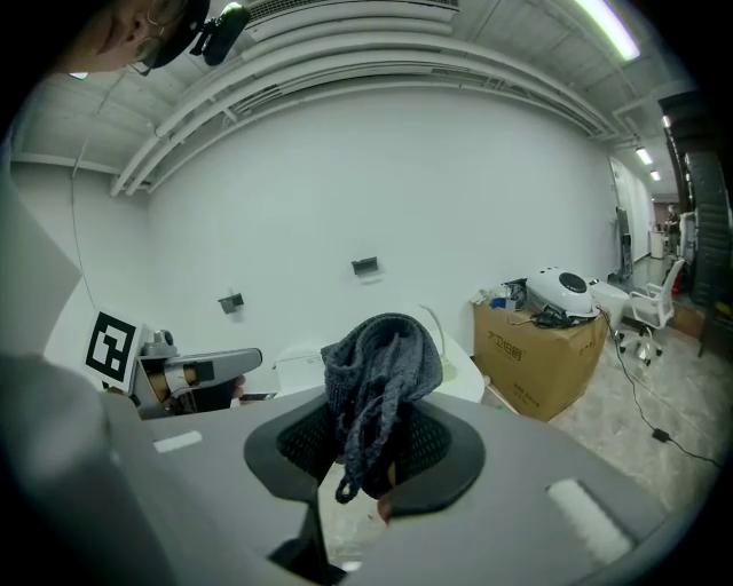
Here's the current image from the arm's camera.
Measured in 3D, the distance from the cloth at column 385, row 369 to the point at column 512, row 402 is 1515 mm.
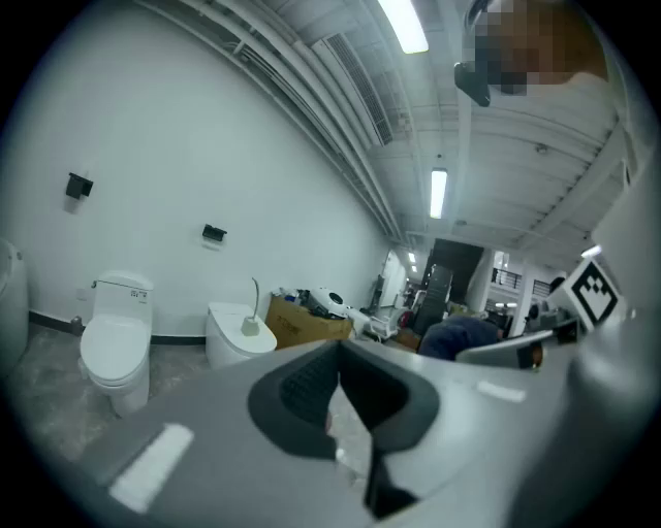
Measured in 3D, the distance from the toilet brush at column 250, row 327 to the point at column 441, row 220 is 3970 mm.
